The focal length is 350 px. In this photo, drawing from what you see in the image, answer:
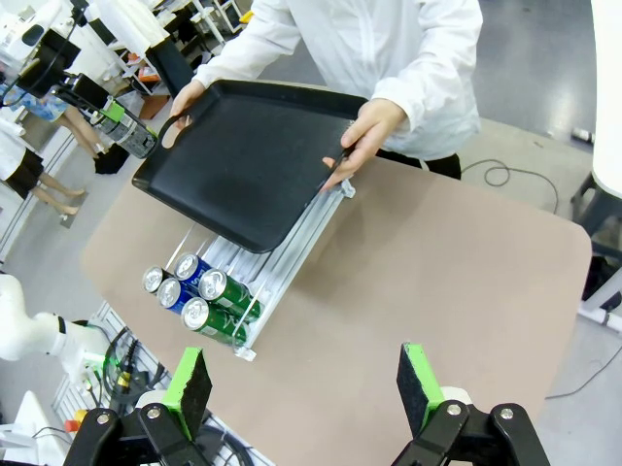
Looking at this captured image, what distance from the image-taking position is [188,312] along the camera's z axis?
0.518 metres

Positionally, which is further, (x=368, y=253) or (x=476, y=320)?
(x=368, y=253)

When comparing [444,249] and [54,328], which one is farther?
[54,328]

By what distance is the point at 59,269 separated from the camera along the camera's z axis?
8.045ft

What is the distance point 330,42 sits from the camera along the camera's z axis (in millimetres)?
617

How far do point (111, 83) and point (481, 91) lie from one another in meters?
3.594

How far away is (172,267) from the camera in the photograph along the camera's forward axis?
77.3 cm

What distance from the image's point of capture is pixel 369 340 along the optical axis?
549 mm

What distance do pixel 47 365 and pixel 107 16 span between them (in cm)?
248.2

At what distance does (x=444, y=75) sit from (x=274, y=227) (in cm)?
34.8

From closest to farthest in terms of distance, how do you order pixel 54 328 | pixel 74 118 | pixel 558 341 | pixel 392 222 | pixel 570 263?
pixel 558 341 → pixel 570 263 → pixel 392 222 → pixel 54 328 → pixel 74 118

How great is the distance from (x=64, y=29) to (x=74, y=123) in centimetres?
260.4

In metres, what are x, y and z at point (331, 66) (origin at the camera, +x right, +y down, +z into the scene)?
(0.041, -0.368, 0.675)

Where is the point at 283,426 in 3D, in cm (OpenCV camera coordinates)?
(-4.8, 30.3, 52.9)

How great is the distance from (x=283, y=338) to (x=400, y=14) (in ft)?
1.991

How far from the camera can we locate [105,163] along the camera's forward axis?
2.597 metres

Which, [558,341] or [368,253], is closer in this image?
[558,341]

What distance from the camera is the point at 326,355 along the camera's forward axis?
22.13 inches

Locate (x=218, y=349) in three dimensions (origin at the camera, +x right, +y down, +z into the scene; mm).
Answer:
(-179, 203, 636)

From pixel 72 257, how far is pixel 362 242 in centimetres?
274.5

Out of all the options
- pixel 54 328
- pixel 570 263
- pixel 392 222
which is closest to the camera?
pixel 570 263

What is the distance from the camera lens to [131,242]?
0.872 meters

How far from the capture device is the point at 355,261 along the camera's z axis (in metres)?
0.621
